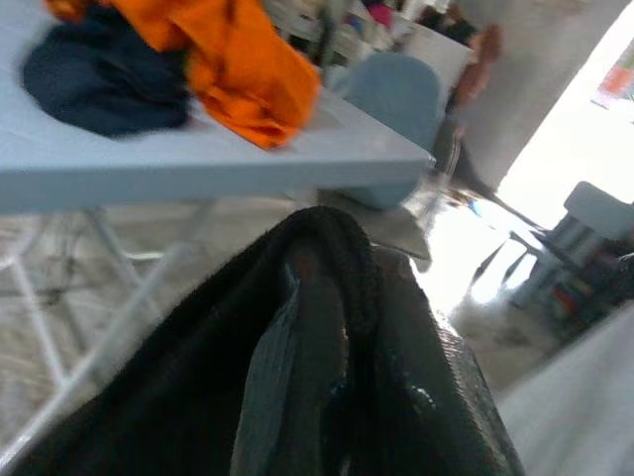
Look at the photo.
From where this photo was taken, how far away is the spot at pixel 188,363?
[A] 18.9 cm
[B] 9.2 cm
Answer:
[B]
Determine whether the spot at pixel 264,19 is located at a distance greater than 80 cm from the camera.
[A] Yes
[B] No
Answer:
[B]
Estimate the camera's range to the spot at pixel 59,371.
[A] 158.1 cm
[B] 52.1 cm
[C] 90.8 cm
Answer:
[C]
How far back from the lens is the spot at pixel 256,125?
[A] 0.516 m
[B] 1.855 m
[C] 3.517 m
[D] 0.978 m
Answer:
[A]
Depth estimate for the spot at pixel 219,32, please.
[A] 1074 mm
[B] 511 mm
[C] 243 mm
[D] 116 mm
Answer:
[B]
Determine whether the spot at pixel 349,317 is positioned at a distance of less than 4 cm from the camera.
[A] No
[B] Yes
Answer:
[A]
